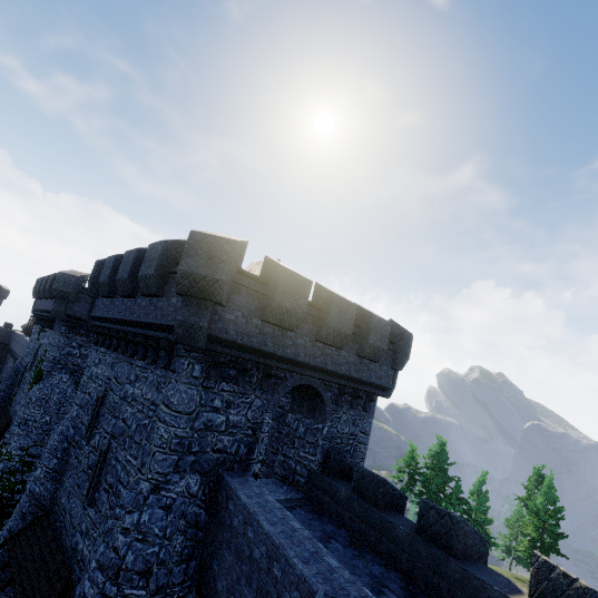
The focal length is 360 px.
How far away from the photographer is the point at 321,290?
1350 cm

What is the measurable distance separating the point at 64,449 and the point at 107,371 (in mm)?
3966

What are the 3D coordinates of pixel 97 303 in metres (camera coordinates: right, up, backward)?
(-9.50, -0.29, -17.02)

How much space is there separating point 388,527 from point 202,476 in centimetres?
557

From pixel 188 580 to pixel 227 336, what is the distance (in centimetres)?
676

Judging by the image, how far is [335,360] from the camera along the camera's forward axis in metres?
13.6

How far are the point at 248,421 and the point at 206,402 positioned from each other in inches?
69.3

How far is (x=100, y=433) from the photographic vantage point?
1288 cm

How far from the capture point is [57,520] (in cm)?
1319

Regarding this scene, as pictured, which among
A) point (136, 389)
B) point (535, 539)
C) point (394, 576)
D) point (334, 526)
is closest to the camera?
point (394, 576)

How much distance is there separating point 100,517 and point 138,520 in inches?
107

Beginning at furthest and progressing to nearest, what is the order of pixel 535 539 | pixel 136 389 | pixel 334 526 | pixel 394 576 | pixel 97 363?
pixel 535 539 > pixel 97 363 > pixel 136 389 > pixel 334 526 > pixel 394 576

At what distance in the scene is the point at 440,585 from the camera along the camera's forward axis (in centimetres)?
802

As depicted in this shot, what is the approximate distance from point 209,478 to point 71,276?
2029 centimetres

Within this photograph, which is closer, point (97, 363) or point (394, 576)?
point (394, 576)

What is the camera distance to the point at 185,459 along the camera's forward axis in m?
10.0

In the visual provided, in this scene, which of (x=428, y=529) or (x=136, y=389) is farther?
(x=136, y=389)

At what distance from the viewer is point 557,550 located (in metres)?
35.5

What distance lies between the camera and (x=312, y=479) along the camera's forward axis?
523 inches

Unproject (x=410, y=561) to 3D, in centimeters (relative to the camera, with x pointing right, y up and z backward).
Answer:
(290, -686, -885)

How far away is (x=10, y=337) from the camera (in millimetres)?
64394

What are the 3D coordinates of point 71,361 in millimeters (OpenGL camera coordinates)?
(-16028, -4524, -25310)

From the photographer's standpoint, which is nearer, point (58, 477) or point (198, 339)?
point (198, 339)
